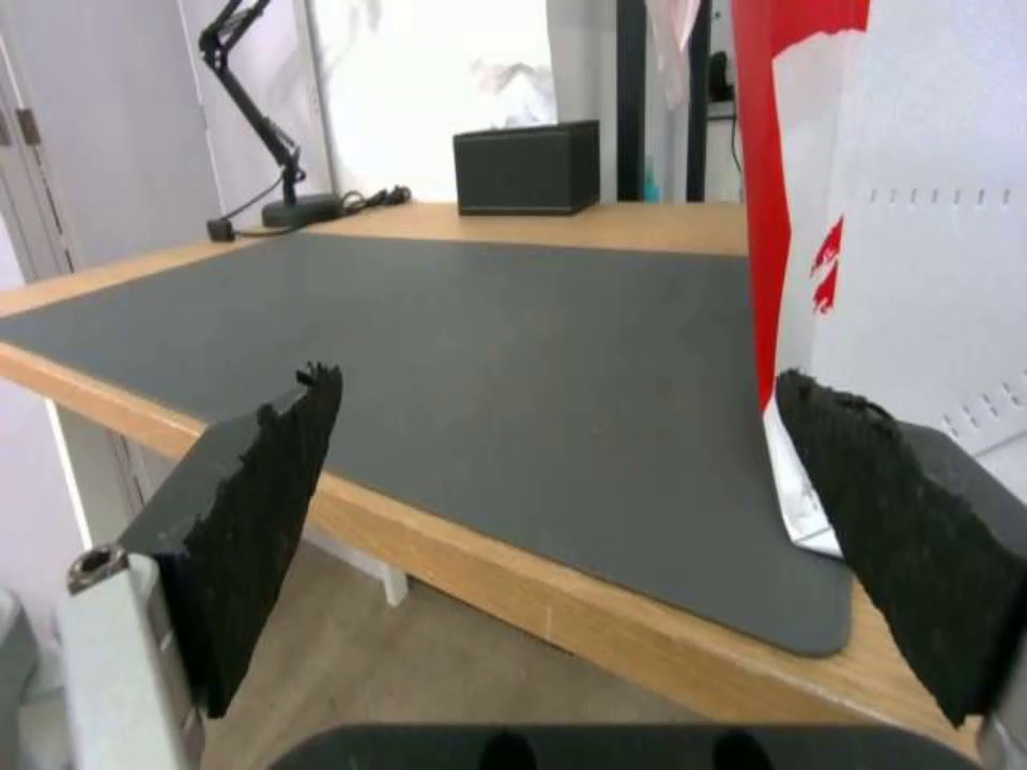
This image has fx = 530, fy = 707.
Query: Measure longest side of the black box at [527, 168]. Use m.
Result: around 0.225 meters
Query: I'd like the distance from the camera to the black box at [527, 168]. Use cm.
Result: around 78.1 centimeters
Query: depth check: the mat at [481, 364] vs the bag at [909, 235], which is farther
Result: the mat
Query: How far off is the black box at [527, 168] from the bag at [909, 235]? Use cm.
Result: around 65.3 centimeters
